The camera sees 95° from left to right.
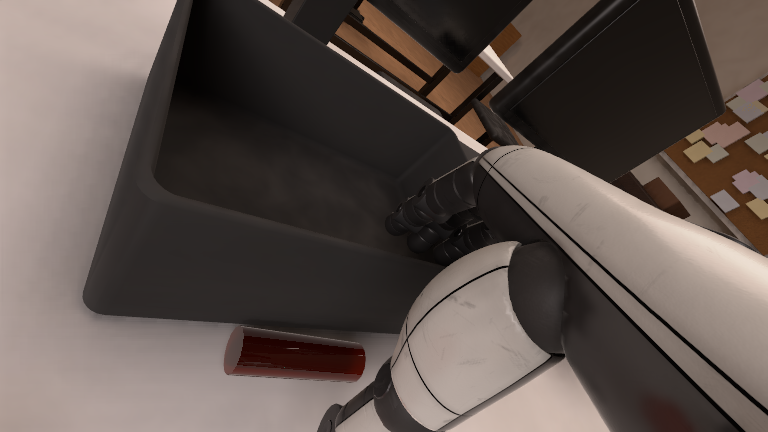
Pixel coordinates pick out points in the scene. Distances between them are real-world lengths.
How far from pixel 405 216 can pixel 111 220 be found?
0.544ft

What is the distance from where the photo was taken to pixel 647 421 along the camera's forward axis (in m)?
0.07

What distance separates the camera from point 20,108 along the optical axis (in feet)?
0.73

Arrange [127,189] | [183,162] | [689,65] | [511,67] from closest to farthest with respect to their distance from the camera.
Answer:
[127,189] < [183,162] < [689,65] < [511,67]

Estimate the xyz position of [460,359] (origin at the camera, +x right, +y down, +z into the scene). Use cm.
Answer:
(2.2, 4.2, 10.3)

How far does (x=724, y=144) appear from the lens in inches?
142.01

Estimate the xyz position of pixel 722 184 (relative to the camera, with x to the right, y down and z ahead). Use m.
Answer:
(3.417, -0.318, 3.570)

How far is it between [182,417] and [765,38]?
5898 mm

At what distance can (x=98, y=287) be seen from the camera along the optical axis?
6.70 inches

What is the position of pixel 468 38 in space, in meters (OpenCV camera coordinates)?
(0.126, -0.265, 0.527)

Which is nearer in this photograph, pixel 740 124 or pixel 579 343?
pixel 579 343

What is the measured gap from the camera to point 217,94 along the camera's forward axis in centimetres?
32.9

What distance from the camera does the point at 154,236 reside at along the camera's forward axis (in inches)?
5.68

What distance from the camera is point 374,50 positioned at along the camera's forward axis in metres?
3.29

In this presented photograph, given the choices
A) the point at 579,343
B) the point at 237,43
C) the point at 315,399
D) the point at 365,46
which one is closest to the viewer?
the point at 579,343

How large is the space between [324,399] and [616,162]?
0.83 metres

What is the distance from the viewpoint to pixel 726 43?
404.2 cm

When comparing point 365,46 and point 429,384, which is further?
point 365,46

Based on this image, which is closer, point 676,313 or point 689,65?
point 676,313

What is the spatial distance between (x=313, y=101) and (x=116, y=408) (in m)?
0.28

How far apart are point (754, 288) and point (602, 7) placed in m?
0.59

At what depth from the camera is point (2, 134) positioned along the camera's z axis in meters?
0.21

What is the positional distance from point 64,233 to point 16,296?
4.1cm
